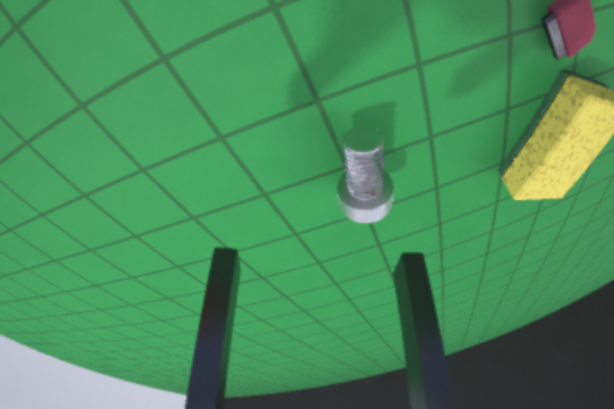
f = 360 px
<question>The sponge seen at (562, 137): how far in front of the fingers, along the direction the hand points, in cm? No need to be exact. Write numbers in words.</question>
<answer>Six centimetres</answer>
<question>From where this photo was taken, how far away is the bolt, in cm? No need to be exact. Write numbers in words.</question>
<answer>Seventeen centimetres</answer>
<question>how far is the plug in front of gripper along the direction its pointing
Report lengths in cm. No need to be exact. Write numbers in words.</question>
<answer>Seven centimetres</answer>
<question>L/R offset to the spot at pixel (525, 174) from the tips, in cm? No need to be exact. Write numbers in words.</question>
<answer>Thirteen centimetres to the right</answer>
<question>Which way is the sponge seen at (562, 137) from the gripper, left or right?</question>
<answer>Right</answer>
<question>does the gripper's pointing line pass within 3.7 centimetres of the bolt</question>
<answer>Yes</answer>
